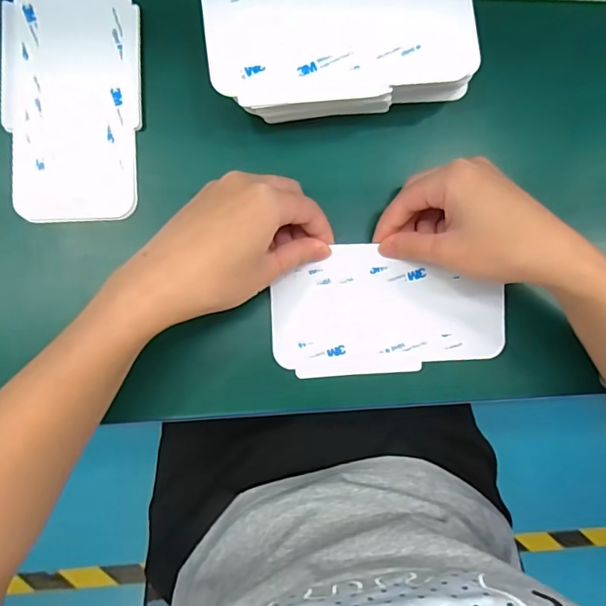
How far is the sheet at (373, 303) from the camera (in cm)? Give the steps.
Edges: (271, 314), (504, 300)
Physical span ≈ 16.2 cm
Span in pixels = sqrt((504 - 271)^2 + (314 - 300)^2) = 233 px
Focal length ≈ 480 px
Distance from the camera = focal length * physical span / span in pixels = 480 * 16.2 / 233 = 33.4 cm
